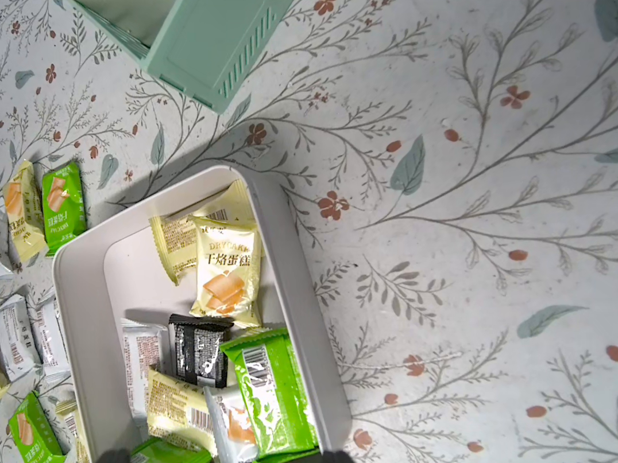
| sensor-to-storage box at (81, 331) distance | 284 mm |
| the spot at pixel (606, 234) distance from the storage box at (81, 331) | 344 mm |
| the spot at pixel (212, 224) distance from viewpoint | 258 mm |
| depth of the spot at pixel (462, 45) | 253 mm |
